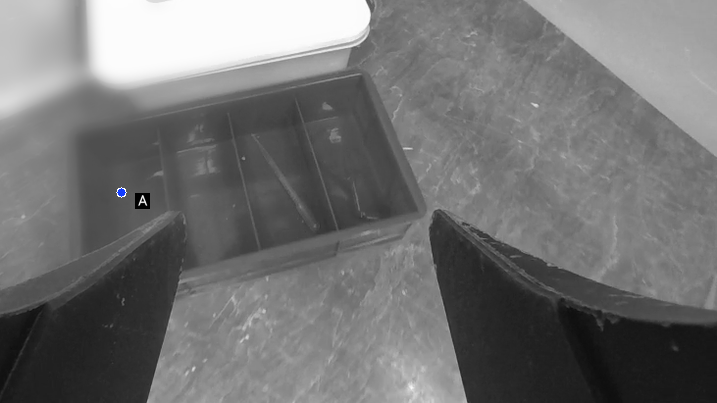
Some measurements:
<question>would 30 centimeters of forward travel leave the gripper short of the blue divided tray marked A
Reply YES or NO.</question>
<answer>NO</answer>
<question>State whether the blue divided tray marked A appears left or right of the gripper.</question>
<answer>left</answer>
